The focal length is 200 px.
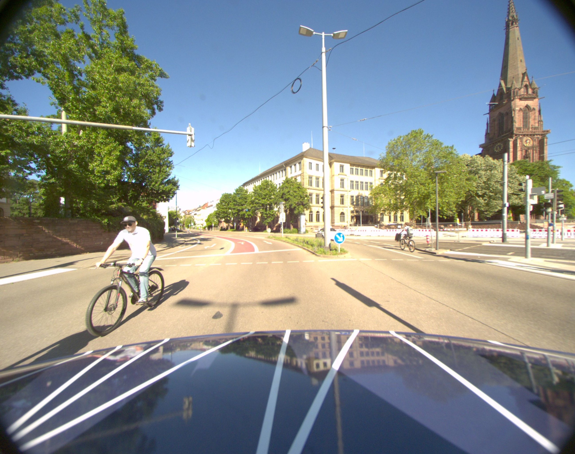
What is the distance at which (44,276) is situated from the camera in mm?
8288

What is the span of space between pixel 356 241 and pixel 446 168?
28289 mm

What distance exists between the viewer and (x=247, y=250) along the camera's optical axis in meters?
15.1

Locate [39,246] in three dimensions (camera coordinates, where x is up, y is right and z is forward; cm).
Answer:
(-94, -1397, 1133)

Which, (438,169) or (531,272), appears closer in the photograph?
(531,272)

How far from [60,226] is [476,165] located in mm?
63536

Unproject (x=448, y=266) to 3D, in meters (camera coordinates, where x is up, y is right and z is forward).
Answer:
(-1.52, 6.63, 8.35)

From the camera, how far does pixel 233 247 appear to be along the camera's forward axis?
17.7m

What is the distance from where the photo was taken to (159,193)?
1208 inches

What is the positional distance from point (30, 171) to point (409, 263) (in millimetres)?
18506

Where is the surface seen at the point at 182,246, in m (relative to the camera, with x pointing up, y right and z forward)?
(-1.78, -10.96, 20.82)

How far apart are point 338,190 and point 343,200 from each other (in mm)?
3372

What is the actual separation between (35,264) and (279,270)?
12.9 metres

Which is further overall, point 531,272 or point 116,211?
point 116,211

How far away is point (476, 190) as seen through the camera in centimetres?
4373

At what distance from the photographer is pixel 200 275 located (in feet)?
24.7

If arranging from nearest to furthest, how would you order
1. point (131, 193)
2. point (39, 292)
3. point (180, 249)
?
point (39, 292)
point (180, 249)
point (131, 193)

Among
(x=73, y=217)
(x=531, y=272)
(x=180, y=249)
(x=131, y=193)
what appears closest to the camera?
(x=531, y=272)

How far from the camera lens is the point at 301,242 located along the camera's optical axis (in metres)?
17.3

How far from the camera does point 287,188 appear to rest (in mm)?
46915

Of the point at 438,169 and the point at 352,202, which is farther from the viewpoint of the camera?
the point at 352,202

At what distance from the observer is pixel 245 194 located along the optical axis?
230 feet

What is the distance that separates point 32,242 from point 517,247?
3021 centimetres
